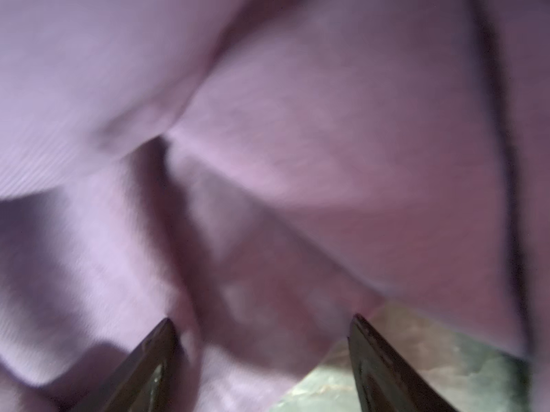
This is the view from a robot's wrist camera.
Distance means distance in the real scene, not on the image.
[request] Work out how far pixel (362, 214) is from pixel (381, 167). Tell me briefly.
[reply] That's roughly 1.9 centimetres.
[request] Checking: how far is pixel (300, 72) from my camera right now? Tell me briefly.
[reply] Roughly 8.9 centimetres.
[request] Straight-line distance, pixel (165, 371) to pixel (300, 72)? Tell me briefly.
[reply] Roughly 11.8 centimetres in a straight line.
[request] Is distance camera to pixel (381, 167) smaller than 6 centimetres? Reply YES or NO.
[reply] NO
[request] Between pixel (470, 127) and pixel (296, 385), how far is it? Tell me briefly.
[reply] Around 12.2 centimetres, point to point.
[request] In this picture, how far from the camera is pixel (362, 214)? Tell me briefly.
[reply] Close to 9.7 centimetres.
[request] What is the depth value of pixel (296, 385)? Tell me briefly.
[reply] Pixel (296, 385) sits about 10.5 centimetres away.
